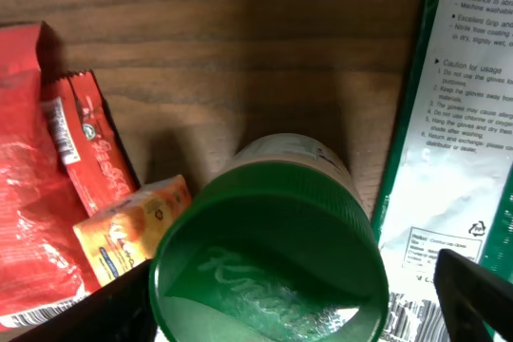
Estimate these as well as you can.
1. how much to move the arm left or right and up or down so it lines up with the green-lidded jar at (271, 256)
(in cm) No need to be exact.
0 cm left, 2 cm up
